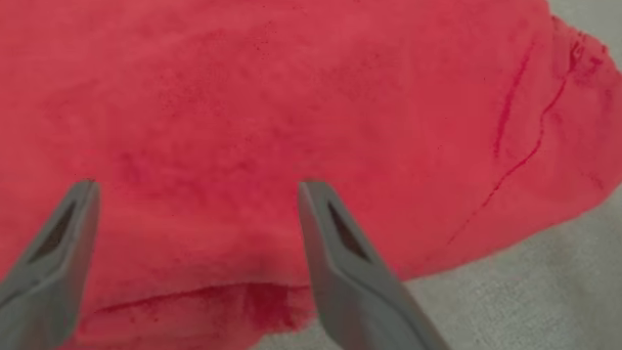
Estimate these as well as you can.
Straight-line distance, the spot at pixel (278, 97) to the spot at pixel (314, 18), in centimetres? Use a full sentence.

Measured in 3D, the distance from the spot at pixel (278, 97) to the spot at pixel (314, 18) is 3.4cm.

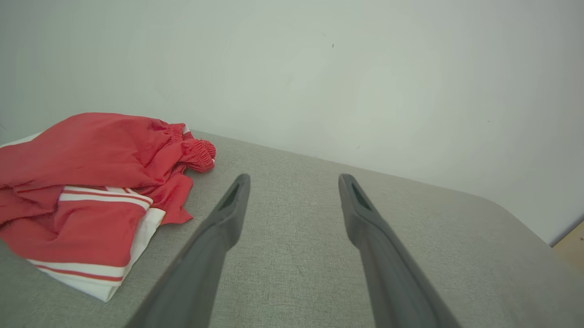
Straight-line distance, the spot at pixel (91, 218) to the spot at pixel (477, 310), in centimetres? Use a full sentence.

Measured in 3D, the distance from the spot at pixel (91, 218) to the spot at pixel (477, 310) is 44.5cm.

